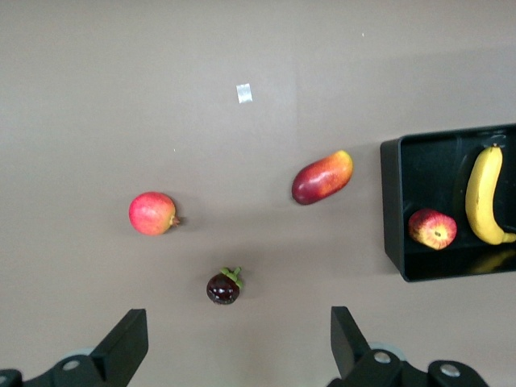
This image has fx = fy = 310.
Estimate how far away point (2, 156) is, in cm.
57.5
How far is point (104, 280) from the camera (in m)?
0.618
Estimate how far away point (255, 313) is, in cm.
62.9
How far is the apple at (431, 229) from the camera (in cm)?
54.0
